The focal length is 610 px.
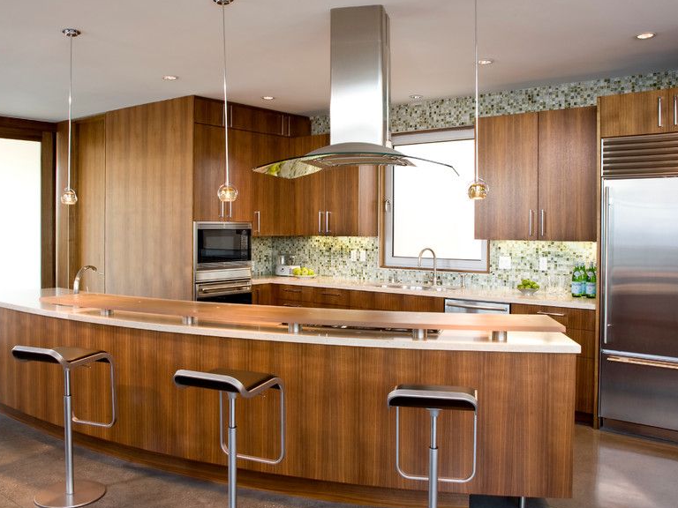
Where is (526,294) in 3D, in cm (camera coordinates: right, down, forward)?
(161, 34, 528)

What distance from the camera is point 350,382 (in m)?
3.24

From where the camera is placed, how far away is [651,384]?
449 cm

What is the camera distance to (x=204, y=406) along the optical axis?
358 centimetres

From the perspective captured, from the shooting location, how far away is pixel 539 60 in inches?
184

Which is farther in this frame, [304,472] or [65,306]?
[65,306]

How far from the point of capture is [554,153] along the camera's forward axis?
201 inches

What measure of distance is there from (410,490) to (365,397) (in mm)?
570

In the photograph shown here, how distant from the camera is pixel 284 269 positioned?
7258 millimetres

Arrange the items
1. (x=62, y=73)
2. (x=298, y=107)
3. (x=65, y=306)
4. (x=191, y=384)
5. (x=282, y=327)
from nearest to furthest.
(x=191, y=384)
(x=282, y=327)
(x=65, y=306)
(x=62, y=73)
(x=298, y=107)

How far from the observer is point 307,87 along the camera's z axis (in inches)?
221

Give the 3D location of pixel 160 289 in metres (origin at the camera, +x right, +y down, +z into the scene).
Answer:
(-1.80, 0.36, 6.14)

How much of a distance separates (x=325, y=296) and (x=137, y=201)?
2.21 meters

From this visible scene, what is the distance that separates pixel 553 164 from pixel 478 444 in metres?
2.84

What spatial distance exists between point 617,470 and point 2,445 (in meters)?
4.11

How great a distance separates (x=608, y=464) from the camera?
13.1ft

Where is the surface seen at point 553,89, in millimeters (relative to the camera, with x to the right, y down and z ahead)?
(1906, -1467, 5469)

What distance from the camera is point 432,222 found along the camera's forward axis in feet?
20.6

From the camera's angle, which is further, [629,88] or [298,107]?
[298,107]

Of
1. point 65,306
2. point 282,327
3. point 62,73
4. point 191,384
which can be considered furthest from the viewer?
point 62,73

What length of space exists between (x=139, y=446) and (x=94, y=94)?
3617mm

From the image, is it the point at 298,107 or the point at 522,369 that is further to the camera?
the point at 298,107

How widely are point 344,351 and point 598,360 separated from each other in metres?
2.47
